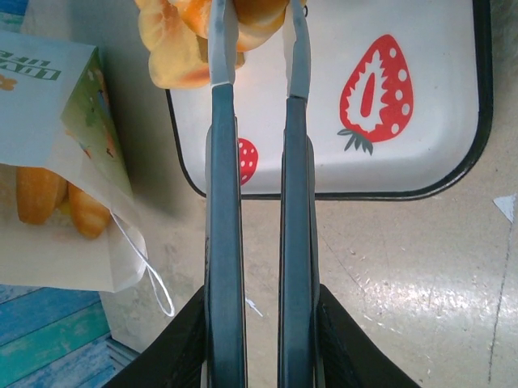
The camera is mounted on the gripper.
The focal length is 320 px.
How far must you still advance to be level with the strawberry tray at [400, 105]? I need it in cm. Roughly is fine. Number only. 12
How far in front of the tool tip does the paper bag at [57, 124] sit along the gripper's pointing direction, ignoring sideways offset? I need it in cm. Roughly is fine. Number only. 19
can u tell if the paper bag is left or right of gripper left
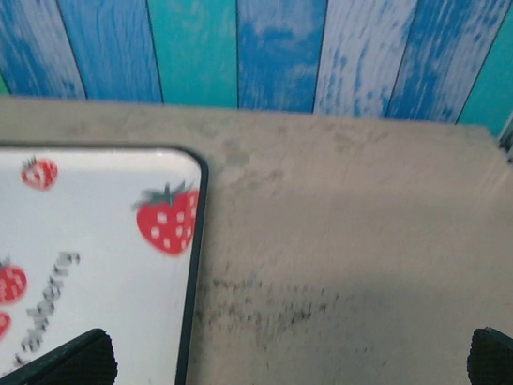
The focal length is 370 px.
How far must you still advance to be level with the strawberry tray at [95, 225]? I need it in cm. Roughly is fine. Number only. 20
can u tell if the strawberry tray is left or right of gripper left
